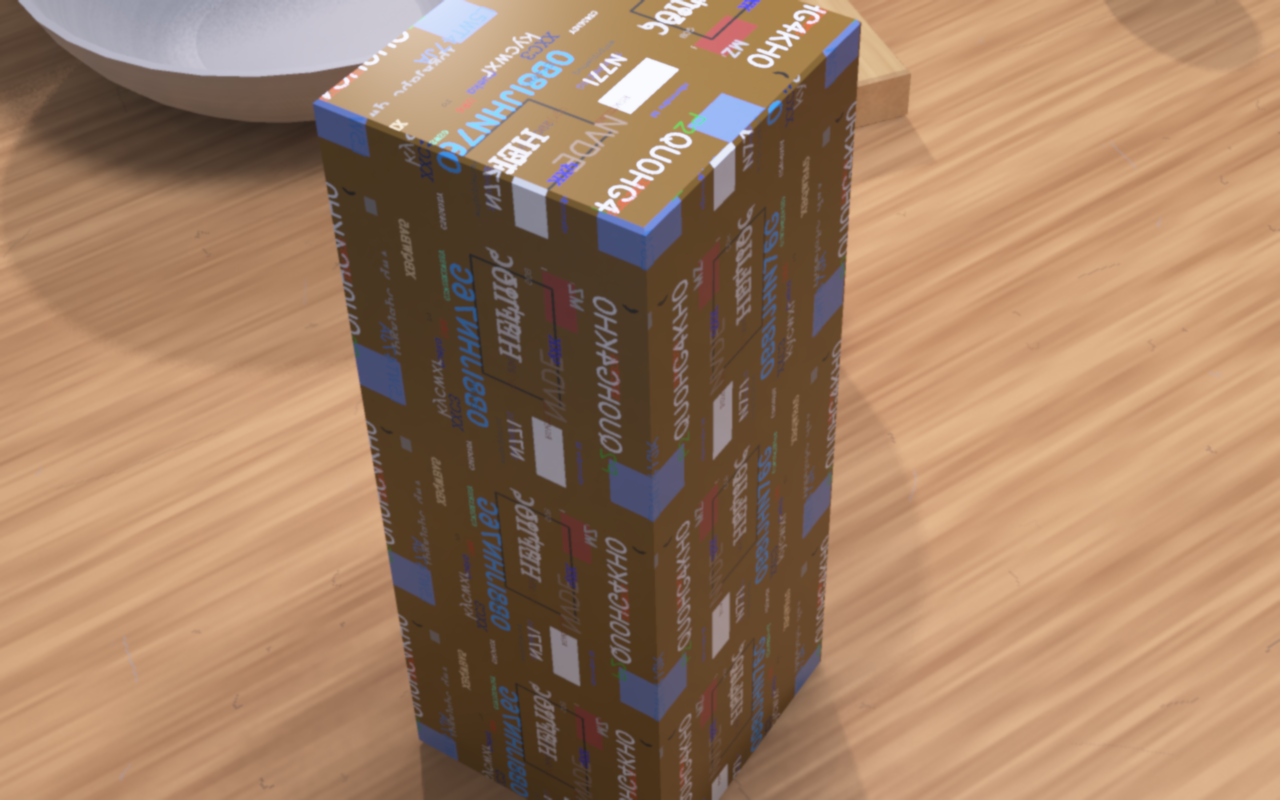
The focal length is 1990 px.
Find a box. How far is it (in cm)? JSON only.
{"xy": [601, 371], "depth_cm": 34.2}
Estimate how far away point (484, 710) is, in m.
0.44
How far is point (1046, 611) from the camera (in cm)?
49.2
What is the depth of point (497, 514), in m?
0.39
